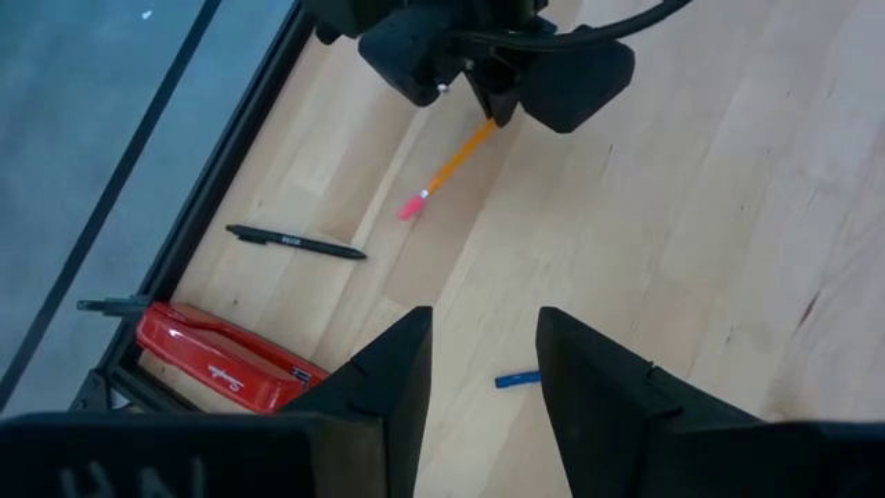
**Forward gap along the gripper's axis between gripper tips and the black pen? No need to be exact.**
The along-axis distance from the fingertips to the black pen works out to 12 inches.

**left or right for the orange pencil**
Horizontally, the orange pencil is offset from the gripper to the left.

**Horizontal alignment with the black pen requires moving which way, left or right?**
The side of the gripper that the black pen is on is the left.

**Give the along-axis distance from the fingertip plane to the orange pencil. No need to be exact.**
Looking down the gripper's axis, the fingertips are behind the orange pencil by 11 inches.

